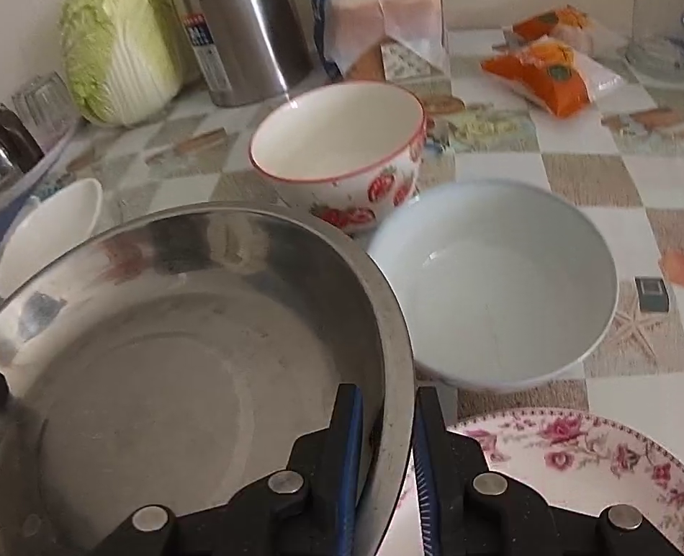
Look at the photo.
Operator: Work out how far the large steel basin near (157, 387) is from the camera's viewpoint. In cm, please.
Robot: 17.8 centimetres.
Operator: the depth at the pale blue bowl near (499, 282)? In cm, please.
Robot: 21.8 centimetres.
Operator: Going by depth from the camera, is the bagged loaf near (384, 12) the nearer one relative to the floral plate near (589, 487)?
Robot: No.
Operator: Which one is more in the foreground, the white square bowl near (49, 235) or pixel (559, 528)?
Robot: Pixel (559, 528).
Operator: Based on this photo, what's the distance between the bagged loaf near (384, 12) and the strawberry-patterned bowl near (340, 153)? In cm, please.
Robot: 14.4 centimetres.
